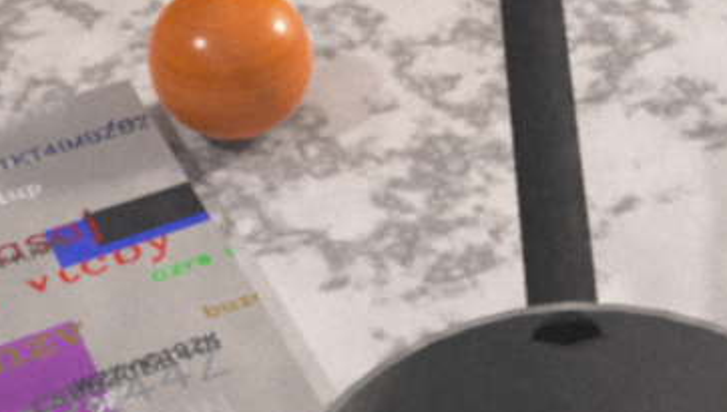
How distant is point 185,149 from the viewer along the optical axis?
707 mm

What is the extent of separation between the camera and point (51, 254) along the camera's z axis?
2.092 ft

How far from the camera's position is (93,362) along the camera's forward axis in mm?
593

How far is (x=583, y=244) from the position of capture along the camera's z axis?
50.7 cm

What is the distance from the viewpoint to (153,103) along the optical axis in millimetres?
732

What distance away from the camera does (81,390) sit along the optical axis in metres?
0.583
